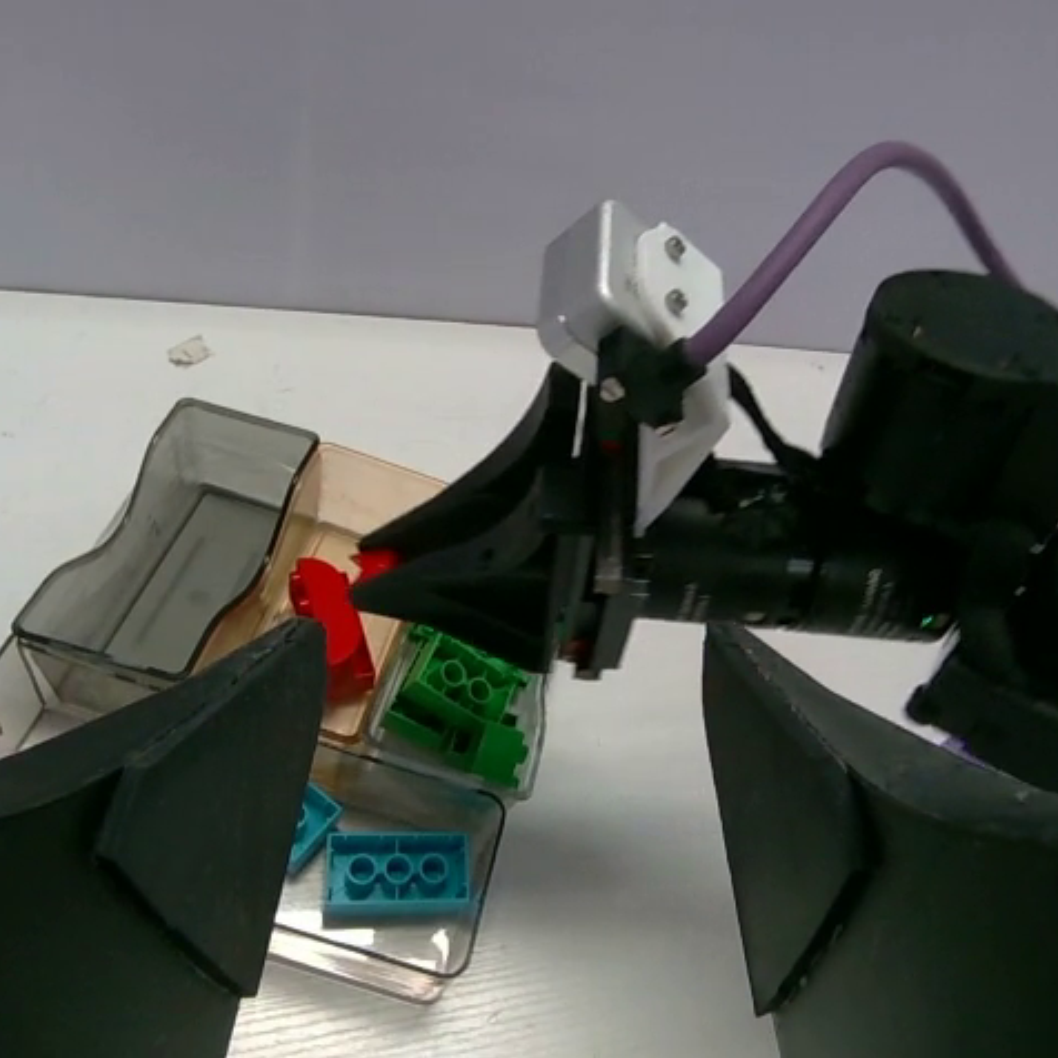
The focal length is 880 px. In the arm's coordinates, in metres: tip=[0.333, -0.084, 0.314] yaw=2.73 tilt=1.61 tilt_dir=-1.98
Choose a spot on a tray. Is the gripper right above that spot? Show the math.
Tray: pixel (181, 523)
Going straight down, the gripper lands at: (341, 1032)
Gap right in the picture ~ -0.130 m
Gap up in the picture ~ 0.251 m
Picture right, in the arm's axes = (cos(yaw), sin(yaw)) = (cos(2.73), sin(2.73)) = (-0.916, 0.400)
Picture up, in the arm's axes = (-sin(yaw), cos(yaw)) = (-0.400, -0.916)
Move = gap right * picture right + gap up * picture up = -0.130 * (-0.916, 0.400) + 0.251 * (-0.400, -0.916) = (0.019, -0.282) m
Goal = tip + move = (0.333, -0.084) + (0.019, -0.282) = (0.352, -0.366) m
Distance to move = sqrt(0.019**2 + (-0.282)**2) = 0.283 m
Lined up (within 0.02 m)? 0.283 >= 0.02, so no
